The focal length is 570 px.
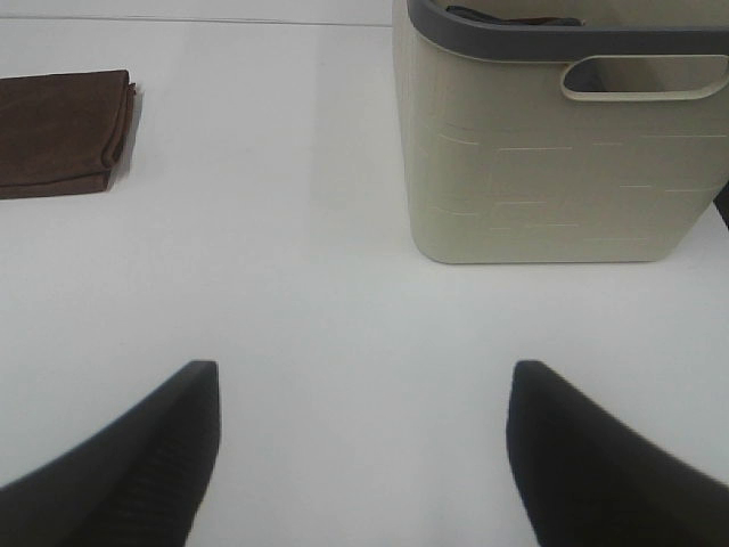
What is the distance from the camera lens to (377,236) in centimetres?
48.2

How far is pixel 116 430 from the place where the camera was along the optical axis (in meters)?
0.087

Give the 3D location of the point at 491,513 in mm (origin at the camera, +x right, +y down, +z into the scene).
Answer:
(75, 153, 340)

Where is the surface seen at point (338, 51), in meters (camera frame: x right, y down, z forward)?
(-0.030, -0.236, 0.668)

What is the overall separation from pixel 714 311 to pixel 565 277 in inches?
4.28

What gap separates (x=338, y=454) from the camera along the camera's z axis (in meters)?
0.363

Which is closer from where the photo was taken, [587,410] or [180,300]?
[587,410]

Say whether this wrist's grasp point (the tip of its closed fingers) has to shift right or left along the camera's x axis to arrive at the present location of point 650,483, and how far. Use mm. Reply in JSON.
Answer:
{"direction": "right", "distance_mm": 37}

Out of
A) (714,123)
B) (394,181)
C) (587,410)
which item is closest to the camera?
(587,410)

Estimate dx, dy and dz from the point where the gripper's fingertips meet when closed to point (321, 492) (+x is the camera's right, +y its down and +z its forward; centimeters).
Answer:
(-2.6, 11.4, 22.7)

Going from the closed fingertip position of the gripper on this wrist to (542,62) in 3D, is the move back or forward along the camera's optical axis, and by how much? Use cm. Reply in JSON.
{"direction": "forward", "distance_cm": 17.4}

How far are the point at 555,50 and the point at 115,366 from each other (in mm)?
345

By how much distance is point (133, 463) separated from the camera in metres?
0.078

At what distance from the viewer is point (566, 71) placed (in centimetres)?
30.1

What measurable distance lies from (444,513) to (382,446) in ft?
0.178

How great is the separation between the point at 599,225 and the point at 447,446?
0.623ft

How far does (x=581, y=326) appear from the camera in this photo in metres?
0.424

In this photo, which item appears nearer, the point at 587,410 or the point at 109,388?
the point at 587,410

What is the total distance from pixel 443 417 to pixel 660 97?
232 mm

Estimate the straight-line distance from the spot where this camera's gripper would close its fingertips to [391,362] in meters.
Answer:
0.289

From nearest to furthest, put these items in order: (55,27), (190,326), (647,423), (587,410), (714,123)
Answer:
(587,410) < (714,123) < (647,423) < (190,326) < (55,27)

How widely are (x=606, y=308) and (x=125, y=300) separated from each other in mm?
366

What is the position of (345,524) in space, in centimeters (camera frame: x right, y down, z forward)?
(-1.1, 15.8, 33.6)

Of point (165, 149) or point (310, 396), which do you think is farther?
point (165, 149)

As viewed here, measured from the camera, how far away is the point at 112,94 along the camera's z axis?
56.9cm

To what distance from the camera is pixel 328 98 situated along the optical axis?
60.9 cm

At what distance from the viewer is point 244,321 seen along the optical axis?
427 millimetres
